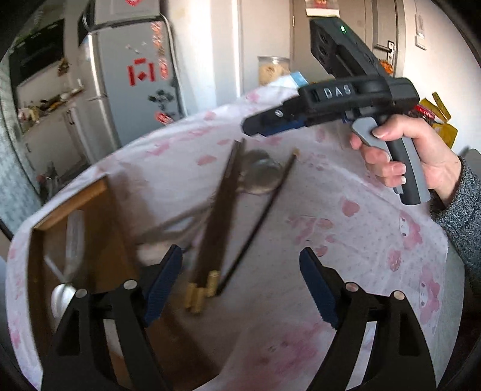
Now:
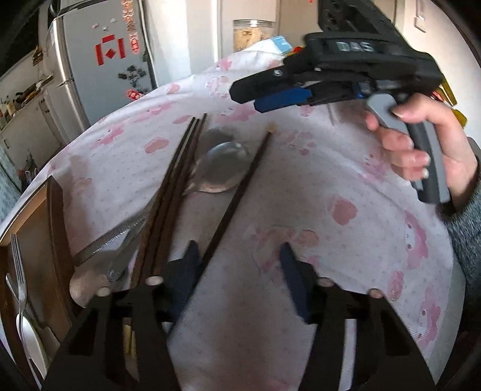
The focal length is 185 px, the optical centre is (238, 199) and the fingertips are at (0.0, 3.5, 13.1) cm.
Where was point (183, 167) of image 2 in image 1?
[232, 176]
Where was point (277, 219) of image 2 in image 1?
[303, 211]
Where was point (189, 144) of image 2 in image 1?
[235, 160]
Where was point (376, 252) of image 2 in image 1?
[376, 235]
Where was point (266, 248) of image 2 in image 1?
[297, 228]
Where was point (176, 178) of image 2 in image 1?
[228, 183]
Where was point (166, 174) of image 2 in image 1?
[220, 180]
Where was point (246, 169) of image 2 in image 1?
[279, 179]
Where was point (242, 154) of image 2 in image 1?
[278, 167]
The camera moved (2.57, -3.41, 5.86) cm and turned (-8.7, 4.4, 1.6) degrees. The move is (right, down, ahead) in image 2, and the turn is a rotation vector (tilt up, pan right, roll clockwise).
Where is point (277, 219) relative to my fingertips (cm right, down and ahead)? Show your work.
Same point in image 1: (303, 211)
Lens distortion: small
Corrected for the turn = (303, 211) rotated by (8.7, -4.4, -1.6) degrees = (287, 181)
Disparity in y = 181 - 219 = -38 px
Pixels from centre = 181 - 199 = -18 px
Depth = (focal length * move down - pixels from centre * move ahead) / disparity = (185 * (-3.41) - (-18) * 5.86) / (-38) = (-630.85 - (-105.48)) / (-38) = -525.37 / (-38) = 13.8 cm
Right of the camera = (x - centre x) * depth / focal length = (277 - 238) * 13.8 / 185 = 2.9 cm
Down from the camera = (y - centre y) * depth / focal length = (219 - 199) * 13.8 / 185 = 1.5 cm
From the fingertips = (right, down, depth) - fingertips = (2.9, 1.5, 13.8) - (0.0, 3.5, 13.1) = (2.9, -2.0, 0.7) cm
Would closing now pinch that exact spot? maybe
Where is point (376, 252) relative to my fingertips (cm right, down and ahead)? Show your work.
Same point in image 1: (376, 235)
Lens distortion: too large to triangulate
Estimated depth ≈ 12.0 cm
Right of the camera ≈ 11.7 cm
Down from the camera ≈ 4.5 cm
From the fingertips = (right, down, depth) - fingertips = (11.7, 4.5, 12.0) - (0.0, 3.5, 13.1) = (11.7, 1.0, -1.1) cm
Would closing now pinch that exact spot? no
